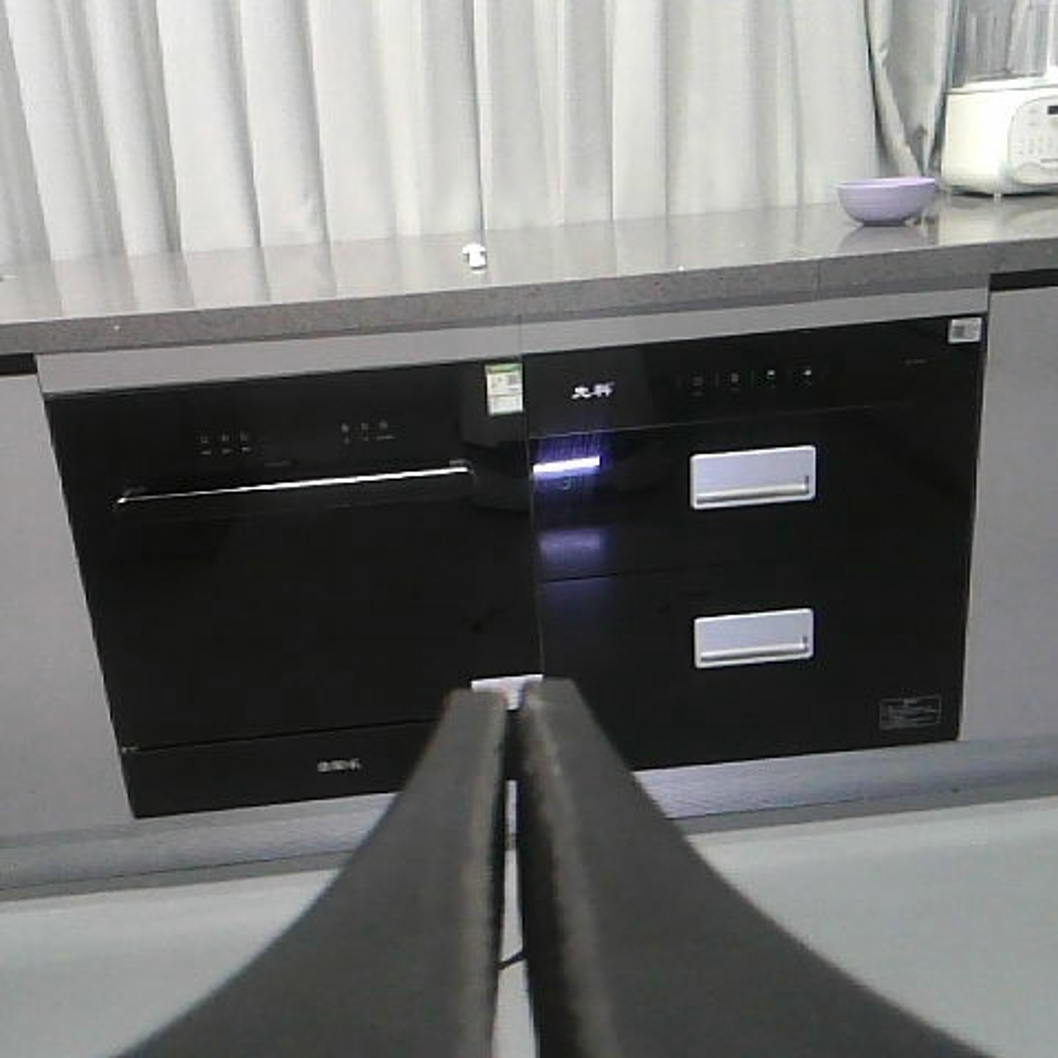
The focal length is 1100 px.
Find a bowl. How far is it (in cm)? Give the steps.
Position in the image: (889, 199)
Opposite edges: (840, 200), (931, 200)
Apparent size = 931 − 840 = 91 px
True size ≈ 12.5 cm
Depth = focal length × true size ÷ apparent size = 1100 × 12.5 ÷ 91 = 151.1 cm
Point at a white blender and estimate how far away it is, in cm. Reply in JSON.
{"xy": [1021, 104], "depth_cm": 169.6}
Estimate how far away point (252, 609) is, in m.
1.452
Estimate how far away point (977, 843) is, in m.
1.538
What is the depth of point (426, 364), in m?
1.347
